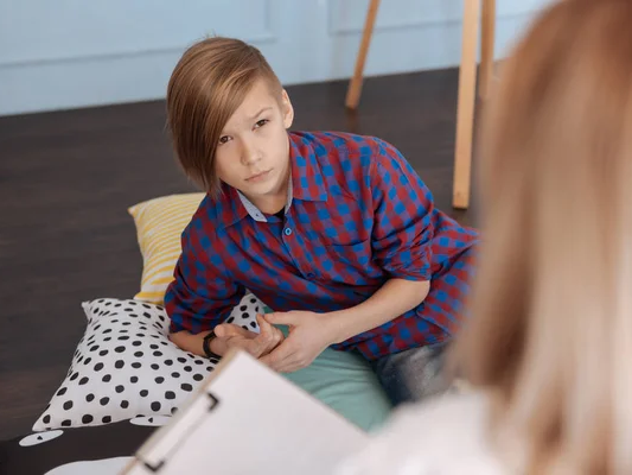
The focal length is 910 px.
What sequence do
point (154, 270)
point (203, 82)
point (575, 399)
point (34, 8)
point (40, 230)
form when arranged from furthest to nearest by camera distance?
point (34, 8)
point (40, 230)
point (154, 270)
point (203, 82)
point (575, 399)

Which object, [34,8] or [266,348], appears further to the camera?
[34,8]

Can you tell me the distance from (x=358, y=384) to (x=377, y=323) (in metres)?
0.12

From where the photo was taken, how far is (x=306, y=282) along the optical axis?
4.78 ft

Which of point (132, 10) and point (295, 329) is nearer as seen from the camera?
point (295, 329)

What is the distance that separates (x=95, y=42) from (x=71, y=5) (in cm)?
14

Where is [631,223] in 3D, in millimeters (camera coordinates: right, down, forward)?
(174, -8, 501)

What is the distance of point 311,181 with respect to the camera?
4.60ft

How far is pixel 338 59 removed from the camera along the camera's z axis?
133 inches

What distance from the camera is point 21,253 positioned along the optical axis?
7.57 ft

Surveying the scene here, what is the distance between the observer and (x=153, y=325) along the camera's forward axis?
1610mm

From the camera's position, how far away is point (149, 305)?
1.70 meters

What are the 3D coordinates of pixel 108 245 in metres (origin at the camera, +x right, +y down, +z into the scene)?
(-0.53, 0.02, 2.34)

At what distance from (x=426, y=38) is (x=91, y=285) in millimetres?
1808

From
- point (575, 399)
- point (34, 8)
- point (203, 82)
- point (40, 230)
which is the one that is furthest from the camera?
point (34, 8)

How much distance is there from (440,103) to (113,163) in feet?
3.76

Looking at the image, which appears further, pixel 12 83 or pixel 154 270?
pixel 12 83

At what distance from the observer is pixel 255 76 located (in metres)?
1.35

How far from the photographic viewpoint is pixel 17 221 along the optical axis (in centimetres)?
245

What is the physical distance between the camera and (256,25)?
3.22m

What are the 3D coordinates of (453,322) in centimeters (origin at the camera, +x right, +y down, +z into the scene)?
(23, 14, 150)

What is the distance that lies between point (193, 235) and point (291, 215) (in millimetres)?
172

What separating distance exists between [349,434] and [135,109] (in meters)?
2.40
